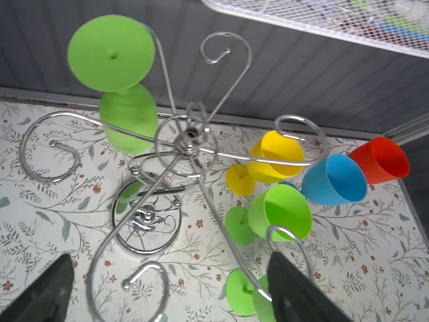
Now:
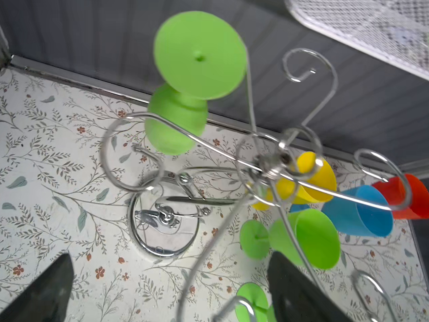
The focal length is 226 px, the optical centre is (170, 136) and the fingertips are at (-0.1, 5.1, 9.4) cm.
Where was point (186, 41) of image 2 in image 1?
[99, 43]
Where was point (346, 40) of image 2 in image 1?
[258, 17]
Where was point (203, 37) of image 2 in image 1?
[114, 37]
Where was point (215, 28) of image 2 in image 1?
[124, 26]
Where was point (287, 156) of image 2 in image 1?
[195, 130]
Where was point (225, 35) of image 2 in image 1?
[133, 31]
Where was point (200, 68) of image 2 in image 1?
[114, 65]
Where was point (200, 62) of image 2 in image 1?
[113, 59]
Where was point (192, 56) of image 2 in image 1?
[106, 55]
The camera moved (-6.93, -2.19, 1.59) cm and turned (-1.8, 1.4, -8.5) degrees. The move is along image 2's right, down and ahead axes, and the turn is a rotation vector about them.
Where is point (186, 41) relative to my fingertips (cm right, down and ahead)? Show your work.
In image 1: (99, 43)
Lens distortion: small
Corrected for the turn = (99, 43) rotated by (1.8, -1.4, 8.5) degrees = (107, 24)
Shift in x = 107 - 186 = -79 px
Pixels from centre = 107 - 170 = -63 px
Depth = (focal length * move right - pixels from centre * move ahead) / shift = (226 * (-6.93) - (-63) * 1.59) / (-79) = (-1566.18 - (-100.17)) / (-79) = -1466.01 / (-79) = 18.6 cm
Right of the camera ~ 1.3 cm
Down from the camera ~ -7.4 cm
Offset = (right, down, depth) - fingertips = (1.3, -7.4, 18.6) - (-0.1, 5.1, 9.4) = (1.4, -12.5, 9.2) cm
Between the fingers? no
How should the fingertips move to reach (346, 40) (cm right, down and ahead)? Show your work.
In image 1: (258, 17)
Lens distortion: small
Corrected for the turn = (258, 17) rotated by (1.8, -1.4, 8.5) degrees = (270, 23)
Shift in x = 270 - 346 = -76 px
Pixels from centre = 270 - 170 = 100 px
Depth = (focal length * move right - pixels from centre * move ahead) / shift = (226 * (-6.93) - 100 * 1.59) / (-76) = (-1566.18 - 159) / (-76) = -1725.18 / (-76) = 22.7 cm
Right of the camera ~ 17.7 cm
Down from the camera ~ -9.1 cm
Offset = (right, down, depth) - fingertips = (17.7, -9.1, 22.7) - (-0.1, 5.1, 9.4) = (17.8, -14.2, 13.3) cm
Between the fingers? no
